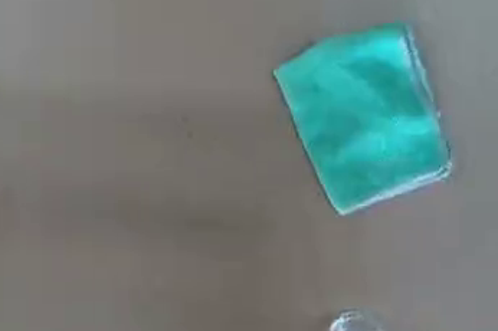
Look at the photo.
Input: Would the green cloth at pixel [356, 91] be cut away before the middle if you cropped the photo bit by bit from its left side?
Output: no
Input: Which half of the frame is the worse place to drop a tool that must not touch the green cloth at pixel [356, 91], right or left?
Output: right
